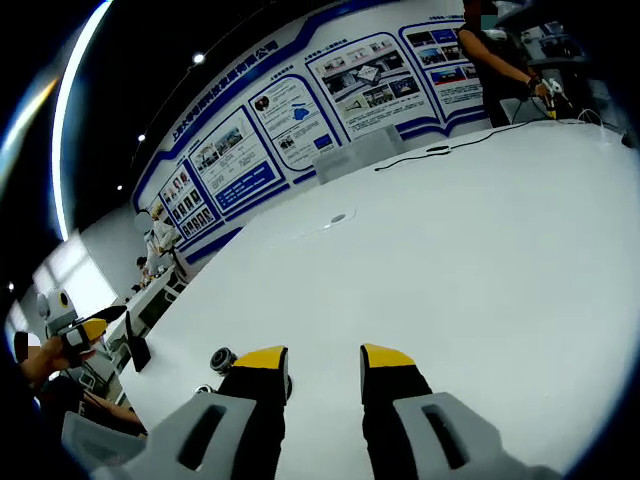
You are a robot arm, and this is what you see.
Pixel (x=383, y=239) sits 360 millimeters from the camera.
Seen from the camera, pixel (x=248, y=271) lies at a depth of 547 millimeters.
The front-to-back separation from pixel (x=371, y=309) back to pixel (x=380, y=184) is 406 millimeters.
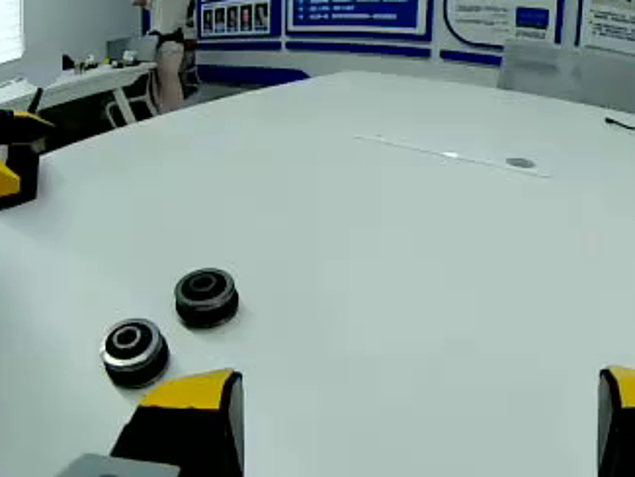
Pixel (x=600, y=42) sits 1511 millimeters from the camera.
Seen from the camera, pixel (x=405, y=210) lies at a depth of 390 millimeters.
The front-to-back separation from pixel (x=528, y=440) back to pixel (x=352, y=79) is 944 millimeters.
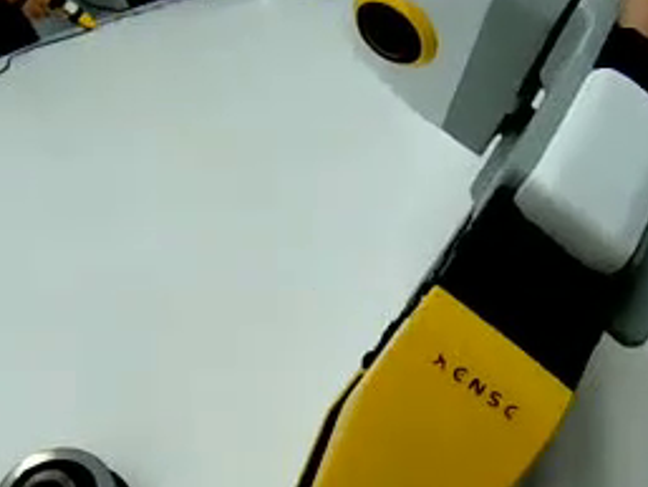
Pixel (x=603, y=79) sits 83 millimeters from the camera.
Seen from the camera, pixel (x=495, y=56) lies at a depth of 132 millimeters.
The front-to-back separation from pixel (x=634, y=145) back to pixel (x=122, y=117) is 402 millimeters.
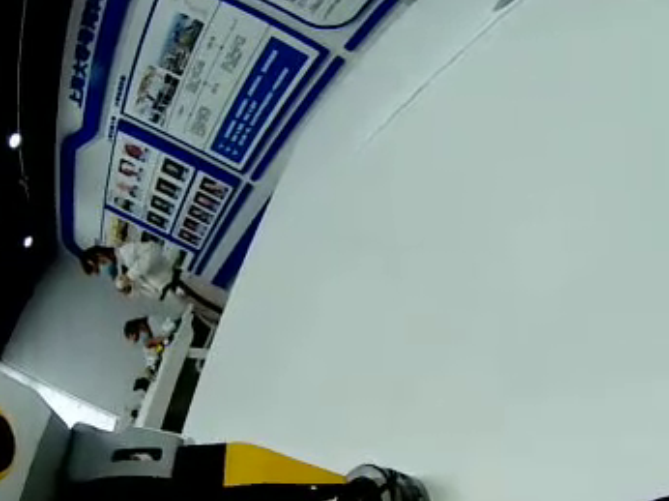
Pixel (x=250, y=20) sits 1979 millimeters from the camera.
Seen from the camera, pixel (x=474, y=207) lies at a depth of 198 millimeters.
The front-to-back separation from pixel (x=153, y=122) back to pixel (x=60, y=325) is 960 millimeters.
